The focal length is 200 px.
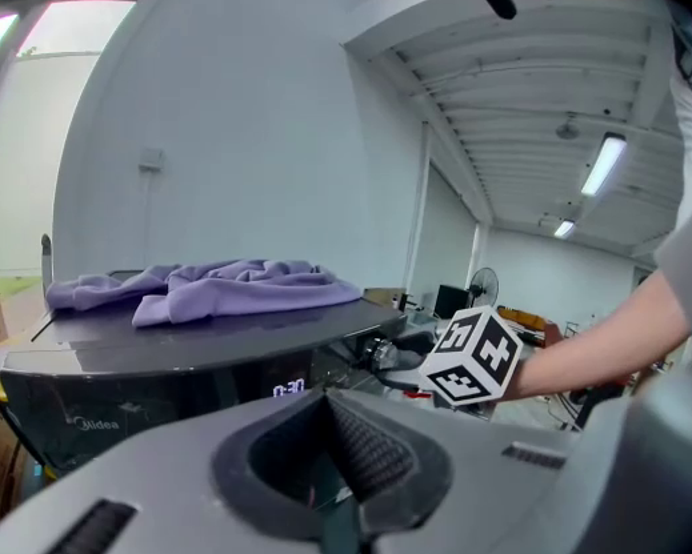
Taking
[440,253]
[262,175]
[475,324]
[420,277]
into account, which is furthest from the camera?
[440,253]

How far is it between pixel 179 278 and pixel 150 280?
54 millimetres

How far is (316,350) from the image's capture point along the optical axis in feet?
0.735

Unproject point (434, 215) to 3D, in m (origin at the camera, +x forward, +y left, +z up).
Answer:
(2.488, -1.140, 0.806)

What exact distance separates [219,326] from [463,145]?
319.7 cm

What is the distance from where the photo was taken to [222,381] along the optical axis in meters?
0.144

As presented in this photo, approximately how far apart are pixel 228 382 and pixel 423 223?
2.502 metres

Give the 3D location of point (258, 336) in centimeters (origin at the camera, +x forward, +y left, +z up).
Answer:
(21.1, 10.1, -6.8)

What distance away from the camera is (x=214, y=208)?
2.331 ft

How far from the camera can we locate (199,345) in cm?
16.2

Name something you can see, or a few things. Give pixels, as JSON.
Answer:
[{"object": "lit display", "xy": [290, 389]}]

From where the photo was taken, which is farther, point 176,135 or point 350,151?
point 350,151

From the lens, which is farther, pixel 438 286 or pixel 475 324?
pixel 438 286

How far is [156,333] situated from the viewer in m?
0.156

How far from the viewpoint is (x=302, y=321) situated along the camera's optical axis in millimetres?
282

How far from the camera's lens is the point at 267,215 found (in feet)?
2.900

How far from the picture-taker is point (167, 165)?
0.542 metres

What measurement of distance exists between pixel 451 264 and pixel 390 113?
2.695 m
